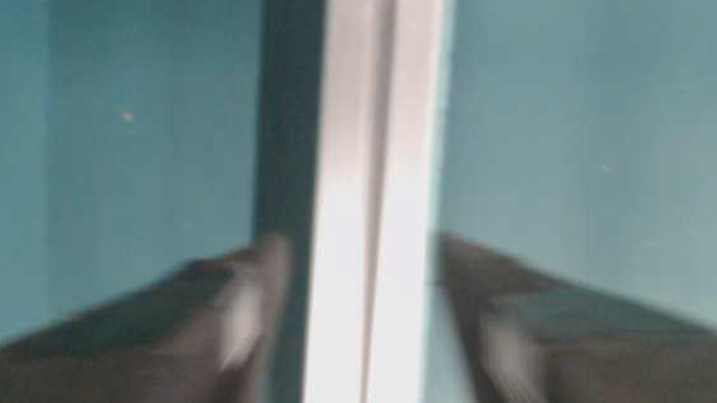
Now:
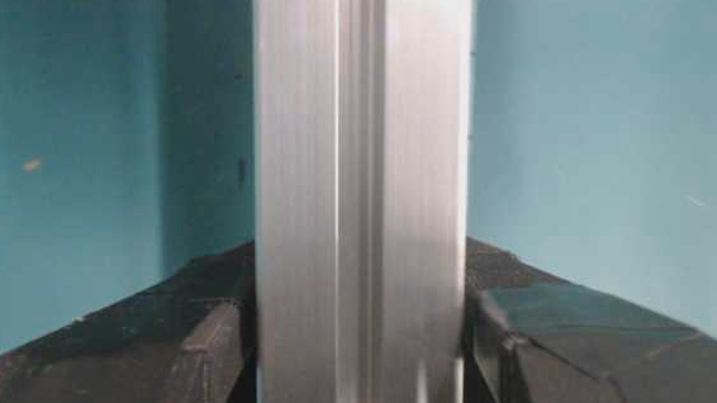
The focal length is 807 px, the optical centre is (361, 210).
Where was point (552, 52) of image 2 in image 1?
[516, 60]
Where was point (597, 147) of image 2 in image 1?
[545, 129]
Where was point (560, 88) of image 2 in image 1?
[520, 85]
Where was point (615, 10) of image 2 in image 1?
[561, 33]
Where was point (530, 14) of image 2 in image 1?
[501, 32]
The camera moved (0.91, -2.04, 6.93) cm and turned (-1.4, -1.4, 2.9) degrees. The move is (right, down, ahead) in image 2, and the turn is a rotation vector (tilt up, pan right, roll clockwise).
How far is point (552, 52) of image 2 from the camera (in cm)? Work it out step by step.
In image 1: (516, 60)
Lens distortion: small
With the camera's turn undone = (516, 60) rotated by (1.4, 1.4, -2.9) degrees = (529, 30)
Disparity in x = 529 − 552 = -23 px
Pixels from centre = 529 − 361 = 168 px
Depth = (focal length × move right − pixels from centre × move ahead) / disparity = (807 × 0.91 − 168 × 6.93) / (-23) = (734.37 − 1164.24) / (-23) = -429.87 / (-23) = 18.7 cm
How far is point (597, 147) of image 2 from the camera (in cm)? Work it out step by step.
In image 1: (545, 129)
Lens distortion: small
With the camera's turn undone = (545, 129) rotated by (1.4, 1.4, -2.9) degrees = (562, 99)
Disparity in y = 99 − 147 = -48 px
Pixels from centre = 99 − 210 = -111 px
Depth = (focal length × move down − pixels from centre × move ahead) / disparity = (807 × (-2.04) − (-111) × 6.93) / (-48) = (-1646.28 − (-769.23)) / (-48) = -877.05 / (-48) = 18.3 cm
